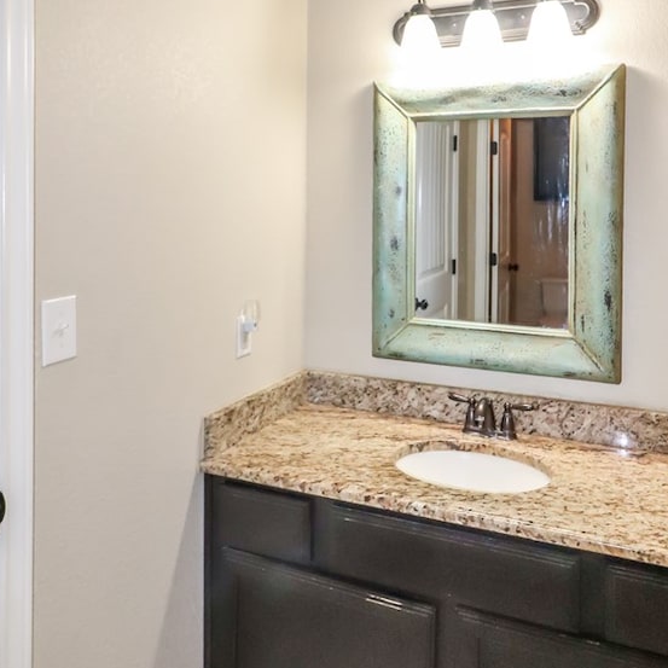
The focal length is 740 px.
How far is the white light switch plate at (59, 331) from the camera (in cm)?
135.9
